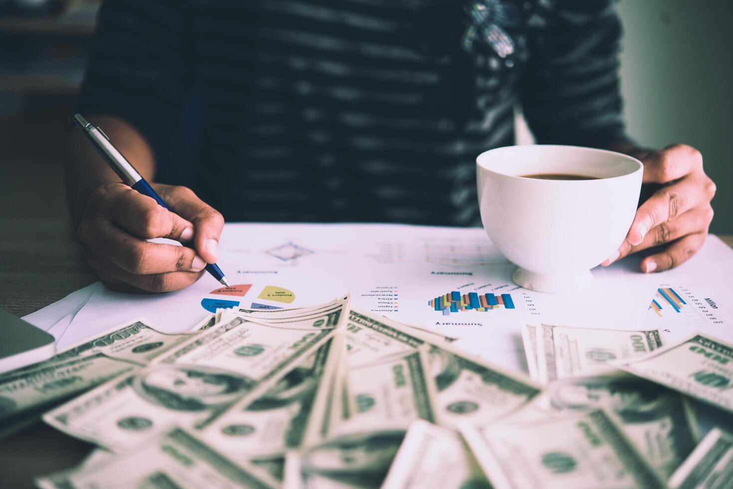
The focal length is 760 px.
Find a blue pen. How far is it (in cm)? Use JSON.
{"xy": [131, 176], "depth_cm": 46.0}
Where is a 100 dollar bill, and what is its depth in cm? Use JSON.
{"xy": [193, 381], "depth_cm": 34.8}
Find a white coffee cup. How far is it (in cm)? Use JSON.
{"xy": [557, 210], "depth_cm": 41.3}
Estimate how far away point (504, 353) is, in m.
0.39
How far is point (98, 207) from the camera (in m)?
0.45
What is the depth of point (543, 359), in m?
0.37
